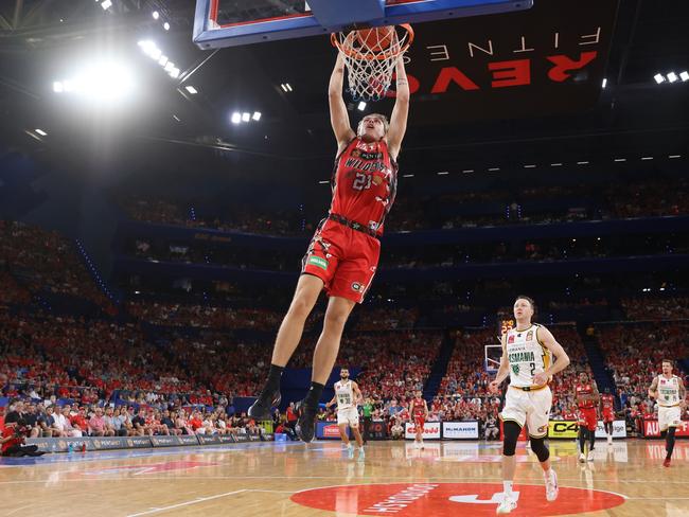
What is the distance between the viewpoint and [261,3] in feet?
22.8

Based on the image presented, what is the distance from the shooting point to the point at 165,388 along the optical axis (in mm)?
29391

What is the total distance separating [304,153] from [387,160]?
118 ft

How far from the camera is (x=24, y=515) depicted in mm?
6418

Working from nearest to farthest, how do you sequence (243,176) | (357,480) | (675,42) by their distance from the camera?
1. (357,480)
2. (675,42)
3. (243,176)

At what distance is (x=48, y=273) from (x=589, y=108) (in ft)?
90.9

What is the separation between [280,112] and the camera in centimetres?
3353

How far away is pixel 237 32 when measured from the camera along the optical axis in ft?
22.5

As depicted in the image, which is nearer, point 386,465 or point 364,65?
point 364,65

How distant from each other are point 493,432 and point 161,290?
23.6m

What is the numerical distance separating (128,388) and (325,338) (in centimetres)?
2386

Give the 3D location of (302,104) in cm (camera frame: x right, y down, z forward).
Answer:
(-211, -778, 3141)

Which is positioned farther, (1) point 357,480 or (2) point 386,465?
(2) point 386,465

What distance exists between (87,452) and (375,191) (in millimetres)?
15549

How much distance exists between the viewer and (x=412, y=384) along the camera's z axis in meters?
33.0

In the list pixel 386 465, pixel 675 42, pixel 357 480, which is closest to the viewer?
pixel 357 480

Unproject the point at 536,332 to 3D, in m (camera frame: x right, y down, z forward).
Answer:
(2.50, 0.96, 8.09)

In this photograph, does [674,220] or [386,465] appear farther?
[674,220]

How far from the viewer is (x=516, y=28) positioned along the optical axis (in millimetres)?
19500

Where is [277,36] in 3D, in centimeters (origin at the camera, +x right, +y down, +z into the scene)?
(-73, -241, 675)

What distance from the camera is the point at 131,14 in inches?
757

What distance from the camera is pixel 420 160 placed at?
41.8 meters

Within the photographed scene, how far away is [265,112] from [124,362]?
14.9m
